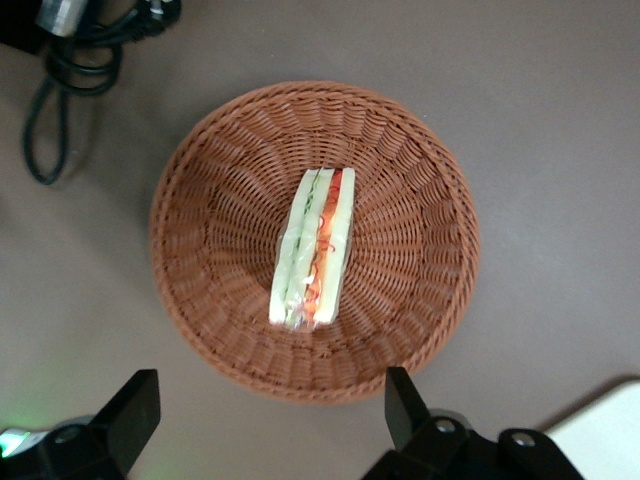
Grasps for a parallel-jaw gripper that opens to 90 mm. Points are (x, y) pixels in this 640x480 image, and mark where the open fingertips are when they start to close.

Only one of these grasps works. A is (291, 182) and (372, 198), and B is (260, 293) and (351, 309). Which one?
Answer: B

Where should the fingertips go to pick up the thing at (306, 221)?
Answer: [[264, 290], [345, 311]]

